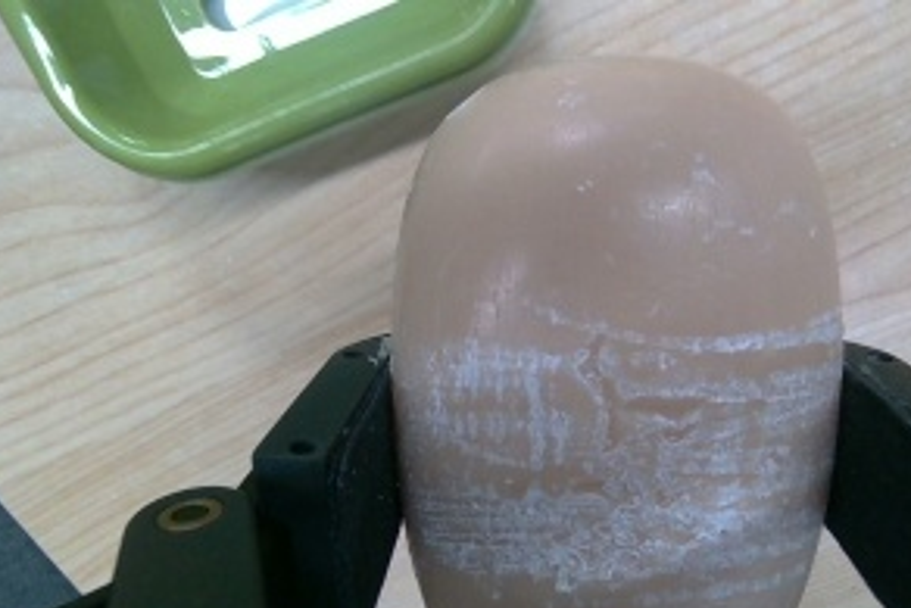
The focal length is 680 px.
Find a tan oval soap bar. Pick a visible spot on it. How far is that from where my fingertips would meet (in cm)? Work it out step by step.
Where the fingertips would meet: pixel (600, 386), depth: about 11.2 cm
Tan oval soap bar: pixel (619, 328), depth: about 6.7 cm
Forward = object depth - fingertip depth = 6.7 - 11.2 = -4.5 cm
Right of the fingertips: about -0.2 cm
Down from the fingertips: about -0.6 cm
Distance = sqrt(forward^2 + right^2 + down^2) = sqrt((-4.5)^2 + (-0.2)^2 + (-0.6)^2) = 4.5 cm
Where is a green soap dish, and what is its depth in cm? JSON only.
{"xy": [188, 85], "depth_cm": 14.0}
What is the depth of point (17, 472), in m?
0.19
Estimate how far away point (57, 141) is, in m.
0.16
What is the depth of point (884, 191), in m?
0.17
